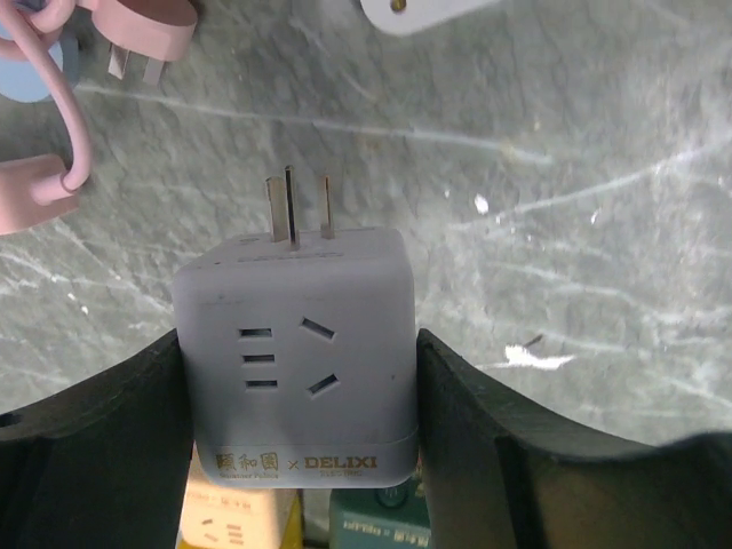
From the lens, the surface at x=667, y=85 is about 190 mm away.
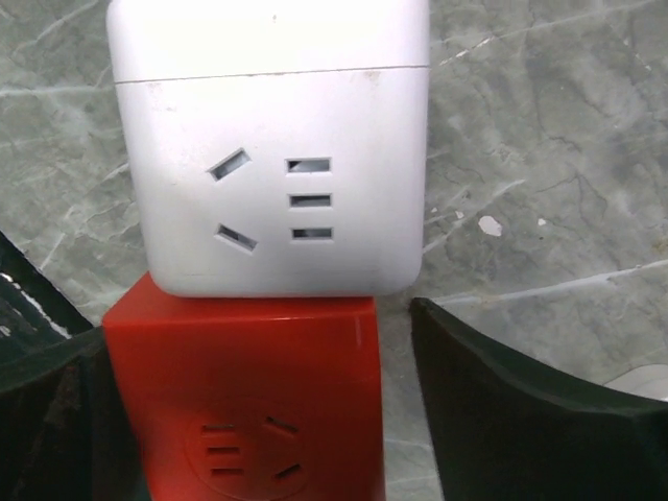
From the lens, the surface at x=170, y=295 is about 99 mm away.
